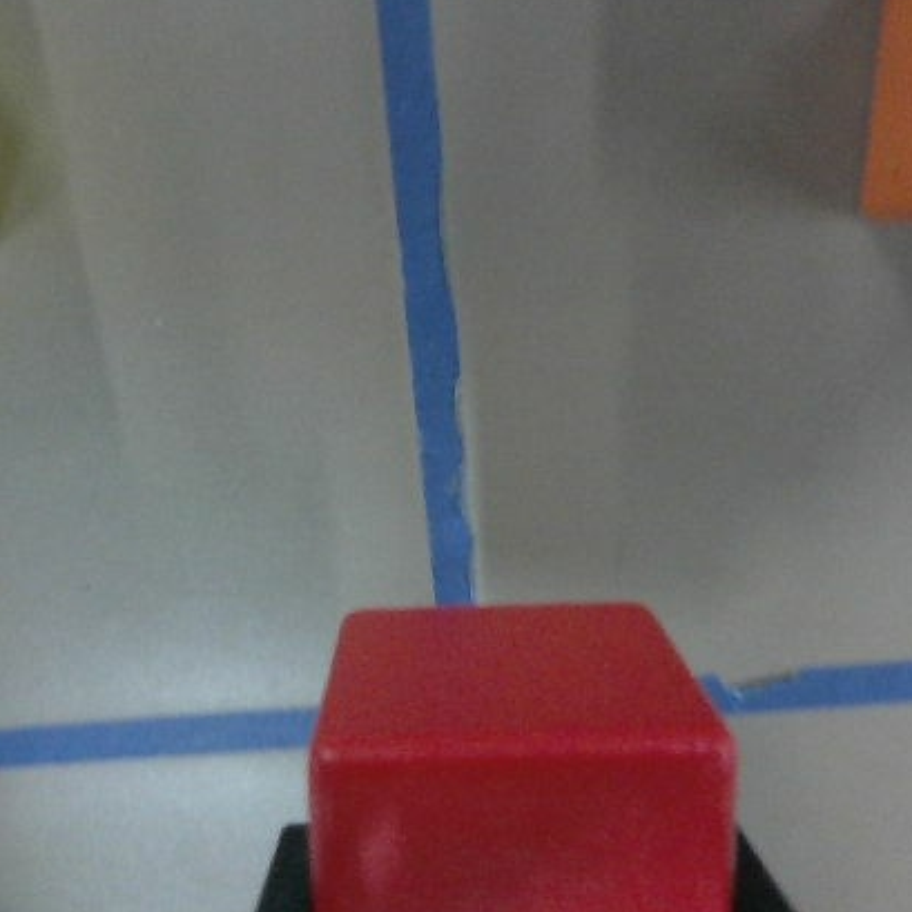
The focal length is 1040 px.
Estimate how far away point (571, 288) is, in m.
0.204
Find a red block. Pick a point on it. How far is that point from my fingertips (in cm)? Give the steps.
Where the fingertips would meet: pixel (506, 877), depth ≈ 16.0 cm
Red block: pixel (522, 765), depth ≈ 12.1 cm
Ahead = object depth − fingertip depth = 12.1 − 16.0 = -3.9 cm
Right of the fingertips ≈ -0.1 cm
Down from the fingertips ≈ -2.7 cm
Straight-line distance = √(ahead² + right² + down²) = √((-3.9)² + (-0.1)² + (-2.7)²) = 4.7 cm
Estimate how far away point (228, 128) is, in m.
0.199
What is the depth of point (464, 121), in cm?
19.7
